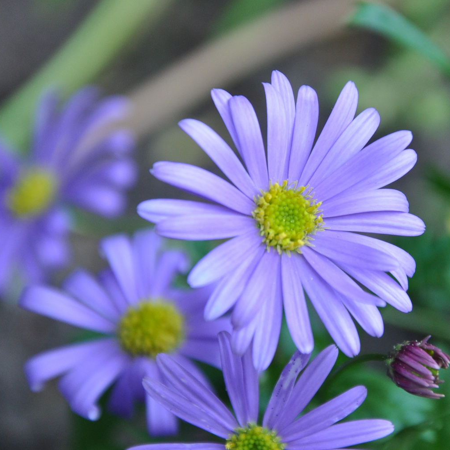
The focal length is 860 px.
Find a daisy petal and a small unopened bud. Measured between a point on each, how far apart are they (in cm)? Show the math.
Daisy petal: at (203, 185), depth ≈ 9.1 cm
Small unopened bud: at (417, 367), depth ≈ 8.9 cm
Difference across the image ≈ 2.9 cm
Depth difference = 9.1 - 8.9 = 0.2 cm
Total distance = √(difference across the image² + depth difference²) = √(2.9² + 0.2²) = 2.9 cm
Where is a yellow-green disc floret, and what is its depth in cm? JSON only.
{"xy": [286, 216], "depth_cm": 9.7}
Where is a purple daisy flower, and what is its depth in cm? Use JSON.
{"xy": [294, 218], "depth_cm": 9.8}
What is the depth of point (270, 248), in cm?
9.8
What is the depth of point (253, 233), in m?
0.098
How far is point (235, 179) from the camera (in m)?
0.097
